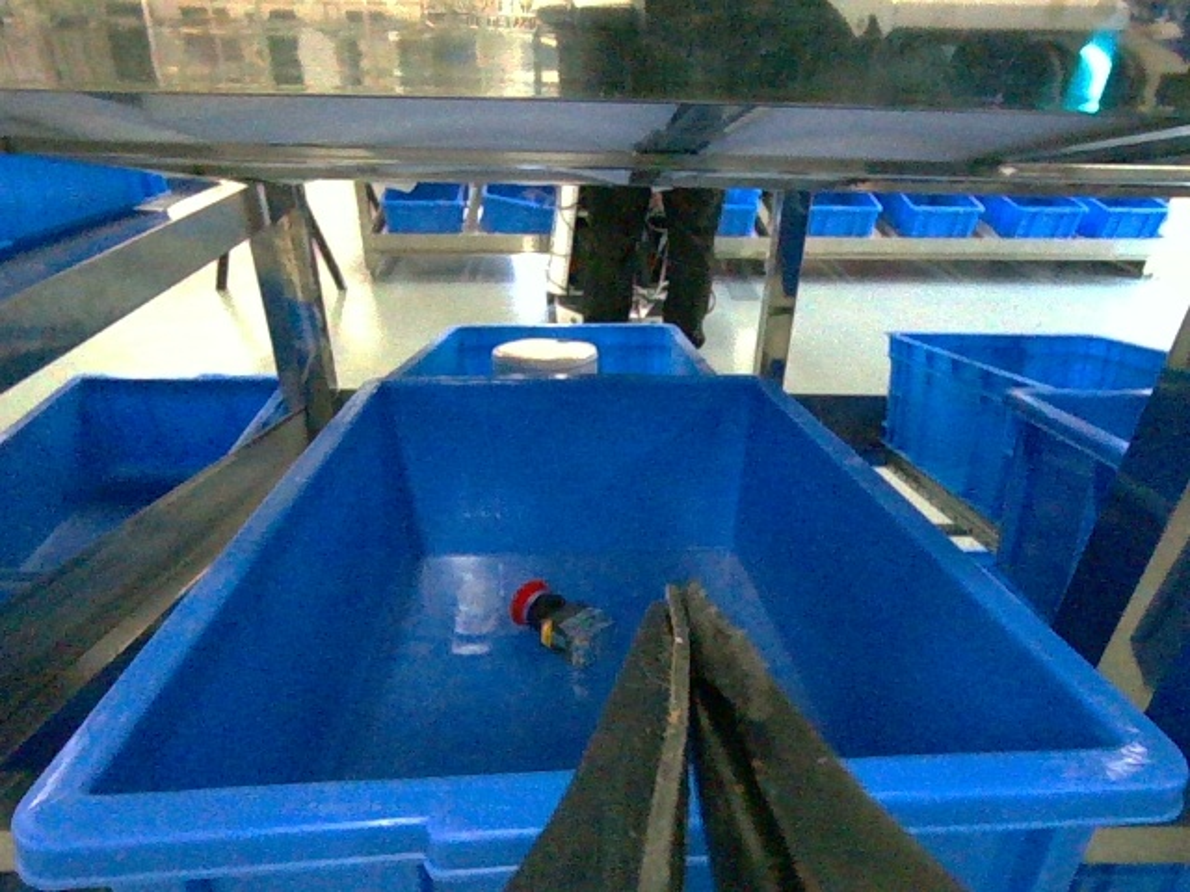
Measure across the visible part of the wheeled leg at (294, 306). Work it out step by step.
Actual size ≈ 7.4 cm
Edge pixels: (267, 311), (322, 302)
Size in pixels = sqrt((322 - 267)^2 + (311 - 302)^2) = 56 px
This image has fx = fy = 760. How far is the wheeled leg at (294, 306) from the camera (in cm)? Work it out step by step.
Depth = focal length * actual size / size in pixels = 760 * 7.4 / 56 = 100.4 cm
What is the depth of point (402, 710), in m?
0.506
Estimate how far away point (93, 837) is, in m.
0.201
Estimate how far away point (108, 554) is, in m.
0.610
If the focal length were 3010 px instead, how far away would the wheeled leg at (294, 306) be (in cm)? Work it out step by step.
Depth = focal length * actual size / size in pixels = 3010 * 7.4 / 56 = 397.8 cm
